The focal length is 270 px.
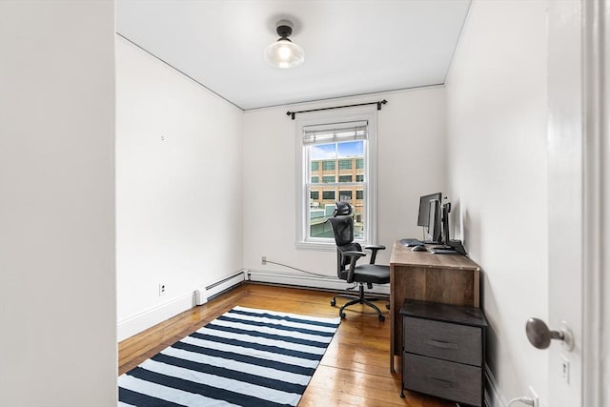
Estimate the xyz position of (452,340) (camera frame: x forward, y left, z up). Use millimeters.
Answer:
(1621, -871, -812)

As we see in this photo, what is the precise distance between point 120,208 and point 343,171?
107 inches

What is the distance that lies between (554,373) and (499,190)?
1108 mm

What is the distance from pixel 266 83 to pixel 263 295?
2.73 m

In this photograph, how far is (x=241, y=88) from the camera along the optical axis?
3525mm

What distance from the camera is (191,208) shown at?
10.7ft

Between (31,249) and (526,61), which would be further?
(526,61)

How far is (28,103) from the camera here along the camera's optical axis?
47 cm

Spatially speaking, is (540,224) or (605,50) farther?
(540,224)

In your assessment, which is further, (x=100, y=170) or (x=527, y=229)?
(x=527, y=229)

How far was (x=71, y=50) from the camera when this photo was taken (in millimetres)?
537

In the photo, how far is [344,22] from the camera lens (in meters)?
2.24

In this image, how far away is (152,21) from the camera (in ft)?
7.30

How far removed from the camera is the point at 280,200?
13.6 ft

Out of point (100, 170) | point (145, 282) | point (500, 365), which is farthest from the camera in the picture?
point (145, 282)

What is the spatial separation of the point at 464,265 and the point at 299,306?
2000mm

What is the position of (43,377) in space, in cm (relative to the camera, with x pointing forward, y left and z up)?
(49, 46, -31)

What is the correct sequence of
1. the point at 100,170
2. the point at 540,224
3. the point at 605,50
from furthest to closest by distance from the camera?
the point at 540,224, the point at 100,170, the point at 605,50

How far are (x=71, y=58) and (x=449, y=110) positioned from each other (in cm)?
343

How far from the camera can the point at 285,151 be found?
411 cm

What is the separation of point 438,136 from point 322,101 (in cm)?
163

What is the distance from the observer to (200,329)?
8.78 ft

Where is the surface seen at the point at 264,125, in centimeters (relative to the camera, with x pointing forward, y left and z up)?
(423, 62, 121)
